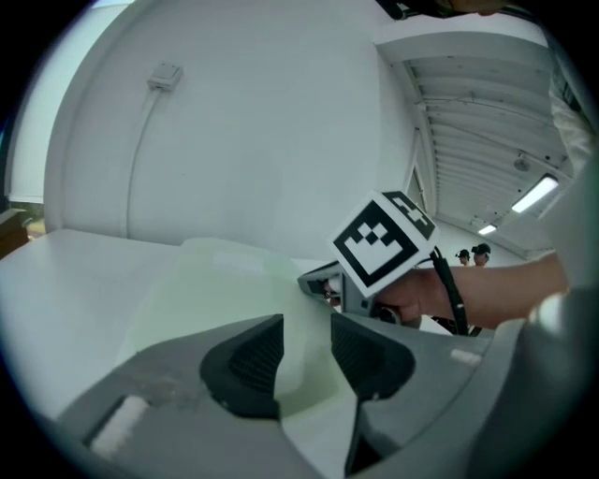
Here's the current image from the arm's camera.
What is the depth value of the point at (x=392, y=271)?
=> 9.2 cm
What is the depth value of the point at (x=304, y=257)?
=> 76.6 cm
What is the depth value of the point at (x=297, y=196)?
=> 60.5 cm
